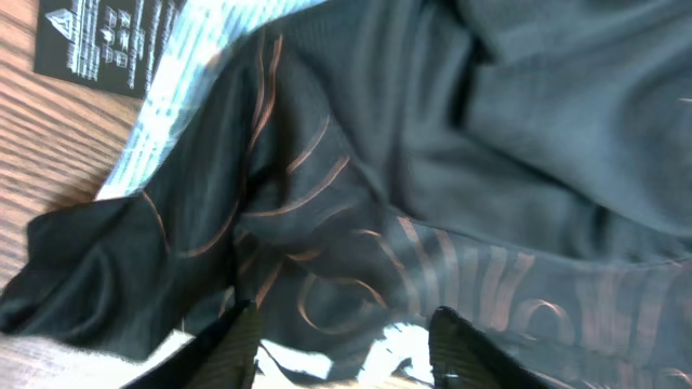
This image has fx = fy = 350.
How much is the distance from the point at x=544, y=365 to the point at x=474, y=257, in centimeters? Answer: 7.4
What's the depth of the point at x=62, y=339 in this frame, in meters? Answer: 0.088
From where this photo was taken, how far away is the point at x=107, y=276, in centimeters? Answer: 8.9
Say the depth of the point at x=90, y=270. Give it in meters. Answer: 0.089
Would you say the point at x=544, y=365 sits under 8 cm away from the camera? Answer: no
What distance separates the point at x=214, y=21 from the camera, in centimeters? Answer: 9.8
